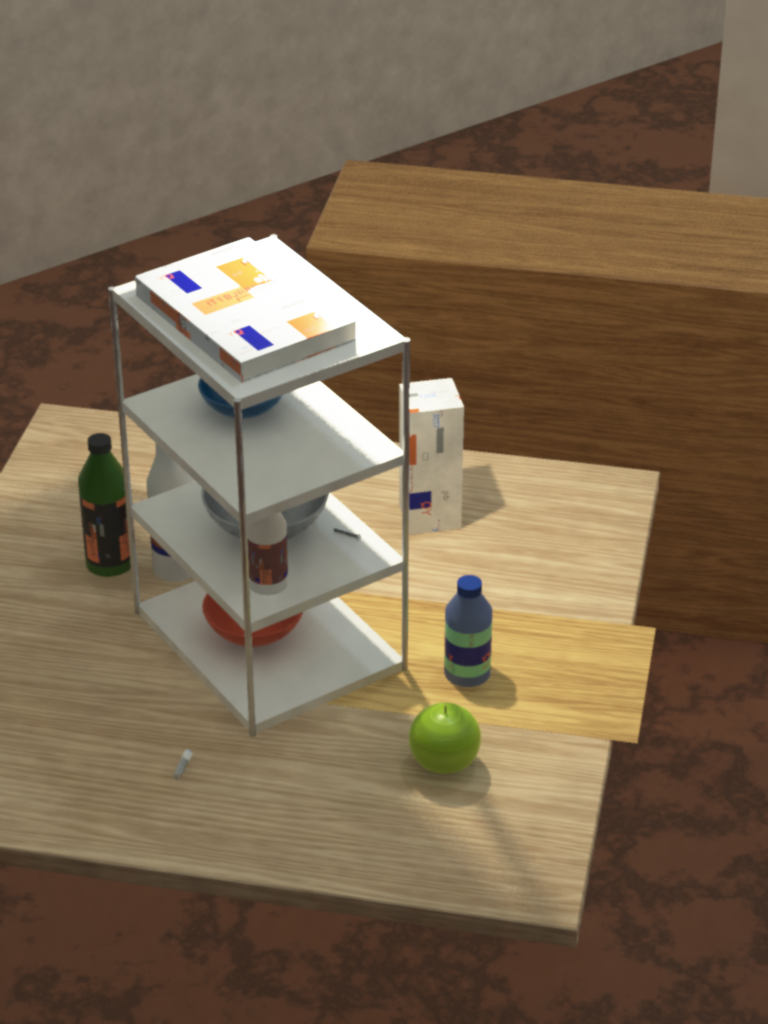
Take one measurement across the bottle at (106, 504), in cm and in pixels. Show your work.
Real span ≈ 5.9 cm
Endpoints: (80, 507), (125, 503)
Span in pixels = √((125 − 80)² + (507 − 503)²) = 45 px
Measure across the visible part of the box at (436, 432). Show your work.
Real span ≈ 20.7 cm
Endpoints: (436, 380), (436, 531)
Span in pixels = 531 − 380 = 151 px
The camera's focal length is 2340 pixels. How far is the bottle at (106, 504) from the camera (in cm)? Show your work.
Distance = focal length × real span ÷ span in pixels = 2340 × 5.9 ÷ 45 = 306.8 cm
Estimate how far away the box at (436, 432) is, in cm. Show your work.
Distance = focal length × real span ÷ span in pixels = 2340 × 20.7 ÷ 151 = 320.8 cm
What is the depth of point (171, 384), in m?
2.812
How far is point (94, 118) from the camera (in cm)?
528.9
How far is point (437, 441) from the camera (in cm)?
302.6
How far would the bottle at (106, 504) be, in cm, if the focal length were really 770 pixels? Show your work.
Distance = focal length × real span ÷ span in pixels = 770 × 5.9 ÷ 45 = 101.0 cm
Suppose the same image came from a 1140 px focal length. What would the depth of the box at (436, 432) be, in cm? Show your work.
Distance = focal length × real span ÷ span in pixels = 1140 × 20.7 ÷ 151 = 156.3 cm
